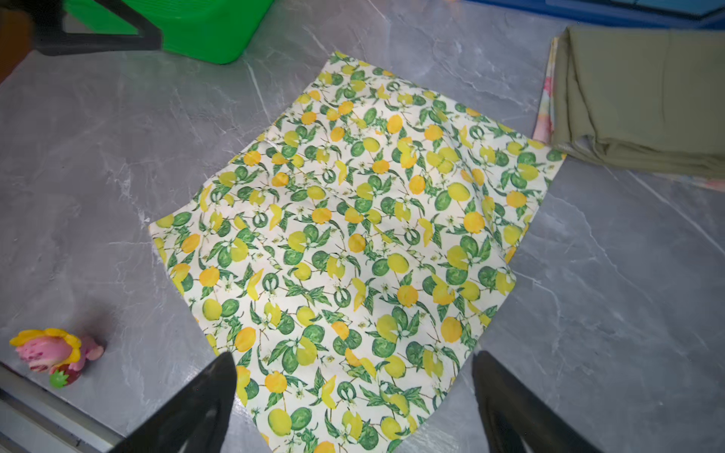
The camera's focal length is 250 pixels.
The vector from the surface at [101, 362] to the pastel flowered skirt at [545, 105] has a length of 636 mm.
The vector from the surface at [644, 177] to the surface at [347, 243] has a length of 380 mm.
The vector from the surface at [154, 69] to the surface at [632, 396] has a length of 752 mm.
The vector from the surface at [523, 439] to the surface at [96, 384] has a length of 412 mm.
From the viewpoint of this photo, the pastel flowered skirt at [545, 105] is 355 mm away.
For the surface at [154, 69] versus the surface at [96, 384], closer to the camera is the surface at [96, 384].
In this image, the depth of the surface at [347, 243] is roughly 297 mm.
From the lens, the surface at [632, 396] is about 249 mm away.
